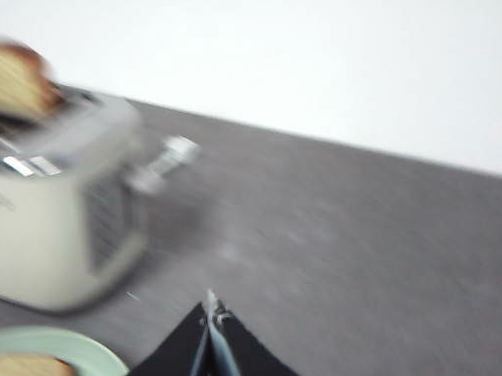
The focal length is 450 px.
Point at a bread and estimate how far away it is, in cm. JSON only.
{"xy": [3, 79], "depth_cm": 41.7}
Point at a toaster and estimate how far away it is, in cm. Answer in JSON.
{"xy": [23, 209], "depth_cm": 35.2}
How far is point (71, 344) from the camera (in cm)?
39.7
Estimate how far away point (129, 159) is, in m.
0.42
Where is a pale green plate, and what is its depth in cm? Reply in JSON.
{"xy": [98, 366], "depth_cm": 38.8}
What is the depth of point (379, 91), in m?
0.70
